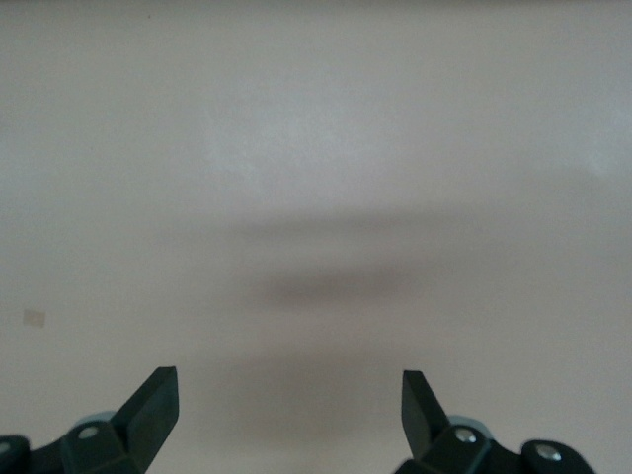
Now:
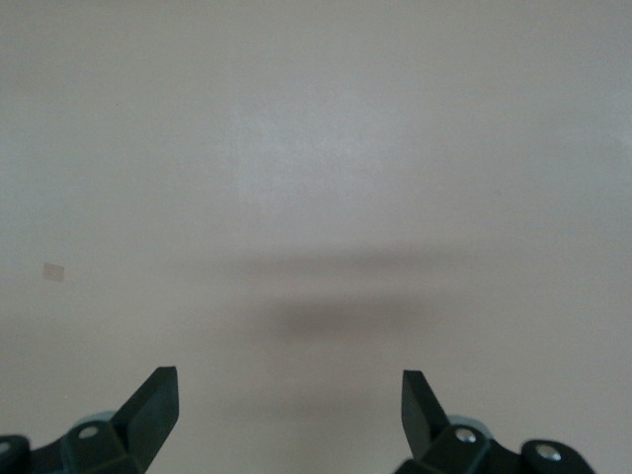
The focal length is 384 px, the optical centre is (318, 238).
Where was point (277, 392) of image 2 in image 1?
[266, 428]
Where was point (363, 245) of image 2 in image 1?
[348, 285]
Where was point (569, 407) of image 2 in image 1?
[548, 432]
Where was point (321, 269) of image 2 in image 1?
[306, 309]
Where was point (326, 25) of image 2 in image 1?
[306, 65]
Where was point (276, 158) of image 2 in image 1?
[258, 201]
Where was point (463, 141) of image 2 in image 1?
[446, 181]
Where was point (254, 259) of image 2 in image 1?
[239, 301]
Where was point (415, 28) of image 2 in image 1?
[396, 67]
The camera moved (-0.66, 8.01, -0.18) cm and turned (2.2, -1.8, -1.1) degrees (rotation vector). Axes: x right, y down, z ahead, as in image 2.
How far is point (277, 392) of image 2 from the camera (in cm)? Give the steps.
Same point in image 1: (266, 428)
Lens distortion: small
Corrected for the turn = (266, 428) rotated by (-2.2, 1.8, 1.1) degrees = (273, 445)
Disparity in y = 445 - 392 = 53 px
Pixels from centre = 445 - 238 = 207 px
Depth = (focal length * move down - pixels from centre * move ahead) / disparity = (384 * 8.01 - 207 * (-0.18)) / 53 = (3075.84 - (-37.26)) / 53 = 3113.1 / 53 = 58.7 cm
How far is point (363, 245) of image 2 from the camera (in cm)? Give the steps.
Same point in image 1: (348, 285)
Lens distortion: small
Corrected for the turn = (348, 285) rotated by (-2.2, 1.8, 1.1) degrees = (359, 301)
Disparity in y = 301 - 245 = 56 px
Pixels from centre = 301 - 238 = 63 px
Depth = (focal length * move down - pixels from centre * move ahead) / disparity = (384 * 8.01 - 63 * (-0.18)) / 56 = (3075.84 - (-11.34)) / 56 = 3087.18 / 56 = 55.1 cm
